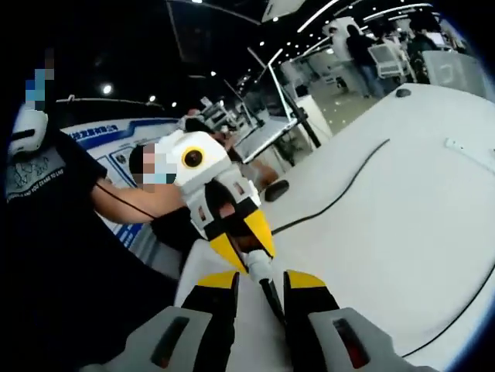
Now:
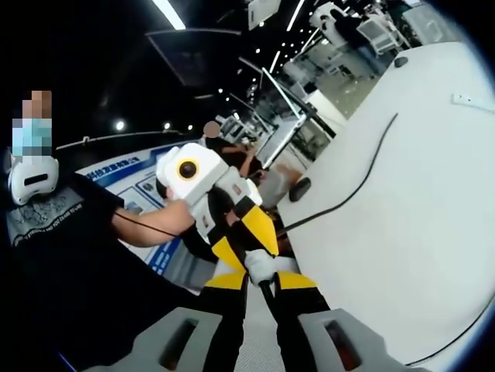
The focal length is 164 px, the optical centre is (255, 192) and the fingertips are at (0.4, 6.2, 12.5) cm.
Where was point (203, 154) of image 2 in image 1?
[211, 146]
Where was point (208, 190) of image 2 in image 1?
[207, 182]
